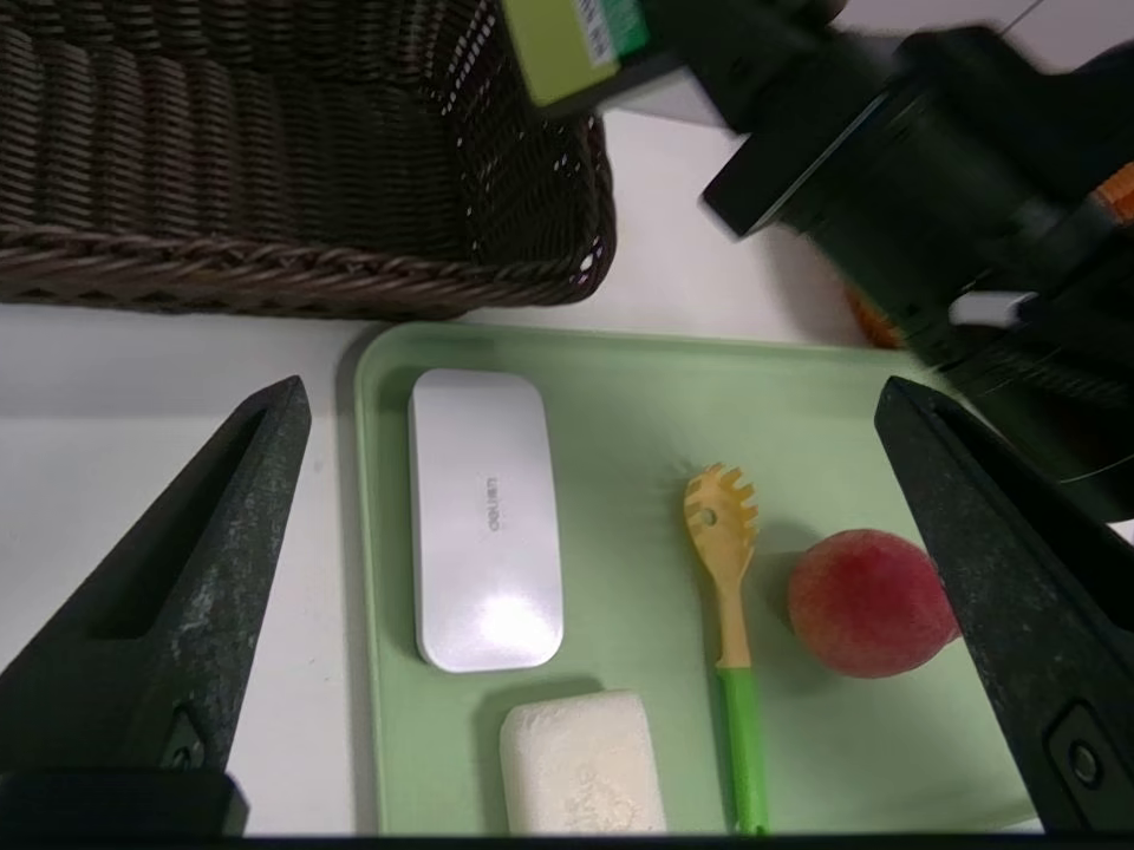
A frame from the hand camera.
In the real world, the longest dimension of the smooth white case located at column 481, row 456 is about five inches.
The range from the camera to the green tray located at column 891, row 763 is fifteen inches.
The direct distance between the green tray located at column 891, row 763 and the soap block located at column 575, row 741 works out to seven inches.
